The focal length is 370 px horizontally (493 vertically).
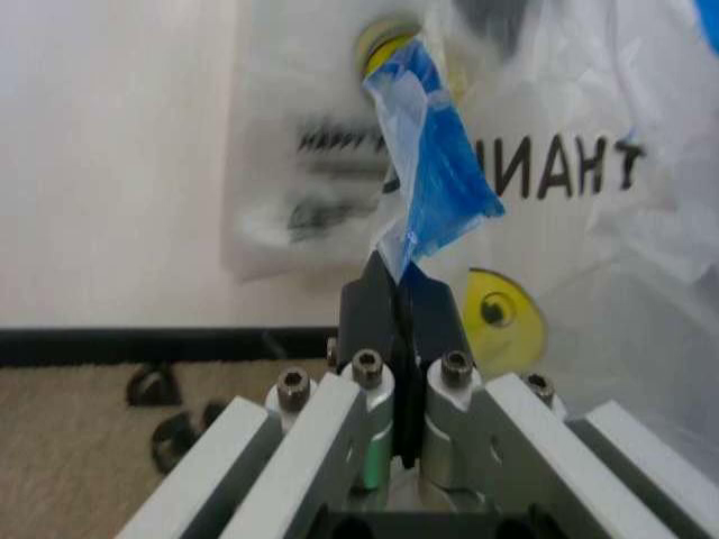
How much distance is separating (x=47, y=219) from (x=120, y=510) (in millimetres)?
245

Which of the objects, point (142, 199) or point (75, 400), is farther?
point (75, 400)

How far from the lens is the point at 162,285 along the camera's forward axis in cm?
44.1

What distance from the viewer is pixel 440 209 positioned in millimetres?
127

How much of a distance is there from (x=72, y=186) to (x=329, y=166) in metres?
0.253

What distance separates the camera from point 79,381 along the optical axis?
45.5 cm

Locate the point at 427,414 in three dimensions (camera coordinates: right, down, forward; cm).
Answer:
(1.7, 2.7, 9.2)

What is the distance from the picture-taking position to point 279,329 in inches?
21.03

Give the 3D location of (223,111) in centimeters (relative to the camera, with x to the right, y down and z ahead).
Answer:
(-13.1, -11.5, 35.1)

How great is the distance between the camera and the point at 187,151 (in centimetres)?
36.4

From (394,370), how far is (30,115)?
0.387 meters

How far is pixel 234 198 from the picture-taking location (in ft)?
1.072

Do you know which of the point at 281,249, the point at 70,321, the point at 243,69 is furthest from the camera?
the point at 70,321

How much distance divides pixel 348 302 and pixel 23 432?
0.497m

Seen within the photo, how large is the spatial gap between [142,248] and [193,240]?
0.055 meters

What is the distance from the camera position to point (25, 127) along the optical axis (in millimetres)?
318

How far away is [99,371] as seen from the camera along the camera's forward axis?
0.469 m

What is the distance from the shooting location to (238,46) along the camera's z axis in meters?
0.269

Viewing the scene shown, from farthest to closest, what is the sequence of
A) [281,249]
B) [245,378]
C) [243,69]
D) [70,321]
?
[245,378] > [70,321] > [281,249] > [243,69]

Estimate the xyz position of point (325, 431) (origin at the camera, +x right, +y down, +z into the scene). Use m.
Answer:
(-0.006, 0.023, 0.070)

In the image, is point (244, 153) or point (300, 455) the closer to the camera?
point (300, 455)

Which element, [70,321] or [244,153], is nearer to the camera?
[244,153]

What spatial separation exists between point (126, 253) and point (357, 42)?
30.7cm
